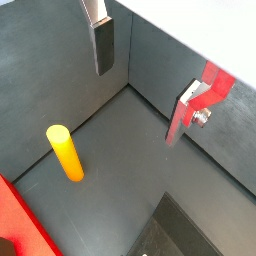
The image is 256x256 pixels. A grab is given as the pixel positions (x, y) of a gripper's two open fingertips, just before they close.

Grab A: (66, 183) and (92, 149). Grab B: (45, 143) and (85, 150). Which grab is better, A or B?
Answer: B

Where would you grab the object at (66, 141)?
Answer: [[49, 159], [78, 138]]

